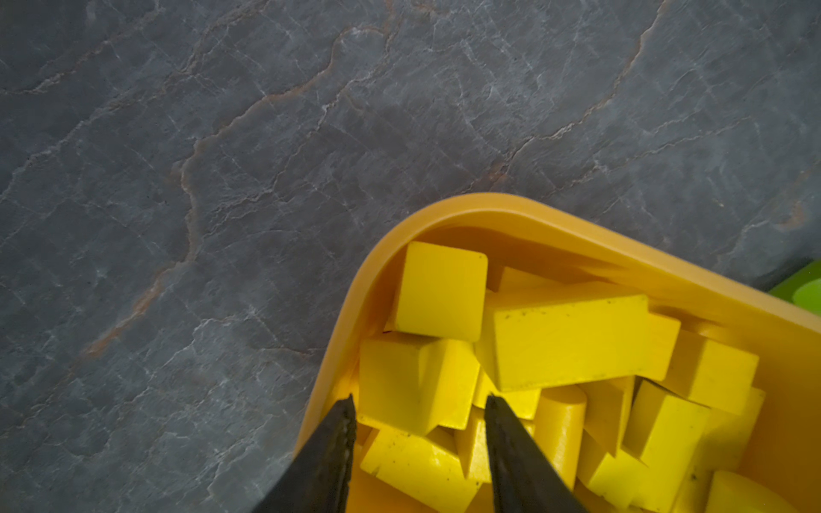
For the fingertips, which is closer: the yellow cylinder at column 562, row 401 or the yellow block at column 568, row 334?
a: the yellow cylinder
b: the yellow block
b
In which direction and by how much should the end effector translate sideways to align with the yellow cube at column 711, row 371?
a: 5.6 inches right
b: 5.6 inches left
a
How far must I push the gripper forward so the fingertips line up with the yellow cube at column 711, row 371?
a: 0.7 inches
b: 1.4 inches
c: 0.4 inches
b
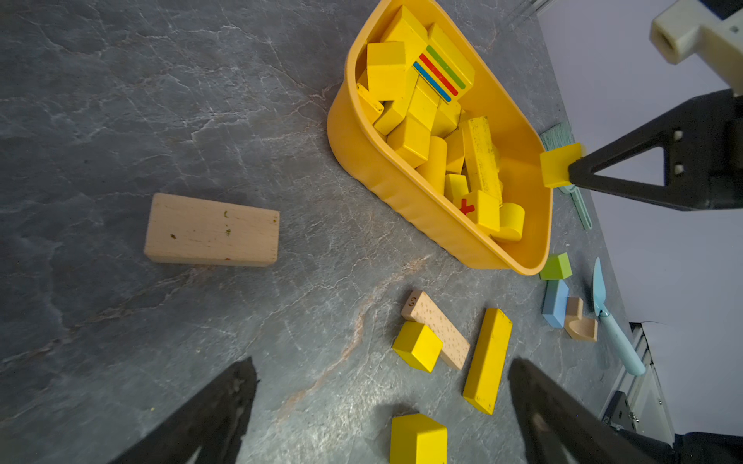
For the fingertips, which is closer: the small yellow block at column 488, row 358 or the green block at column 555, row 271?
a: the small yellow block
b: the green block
a
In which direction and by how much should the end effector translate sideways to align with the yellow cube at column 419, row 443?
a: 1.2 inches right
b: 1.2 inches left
a
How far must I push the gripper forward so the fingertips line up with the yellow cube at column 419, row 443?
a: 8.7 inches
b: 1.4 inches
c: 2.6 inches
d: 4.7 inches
b
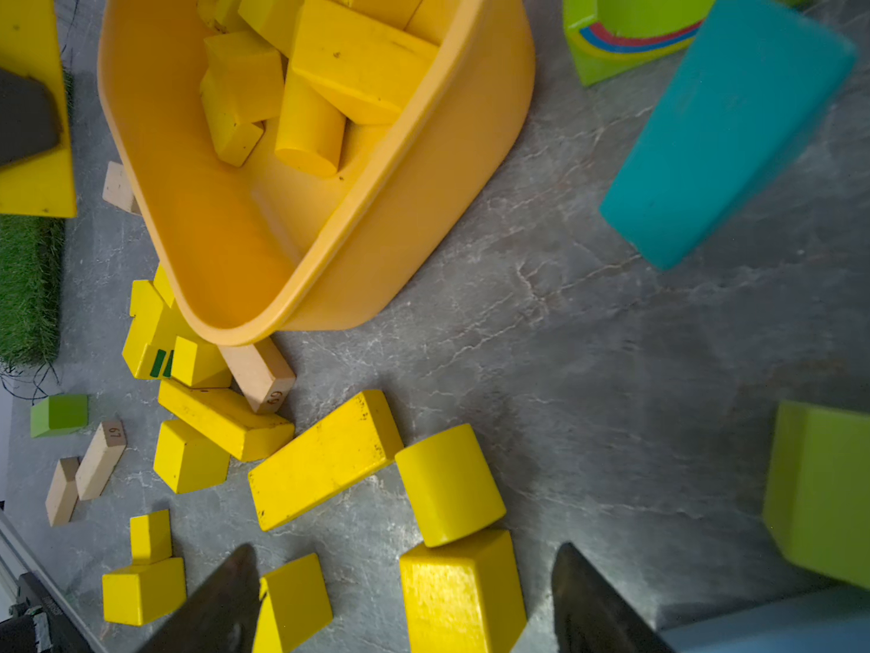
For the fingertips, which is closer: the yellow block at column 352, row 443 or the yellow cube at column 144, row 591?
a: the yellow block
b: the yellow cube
a
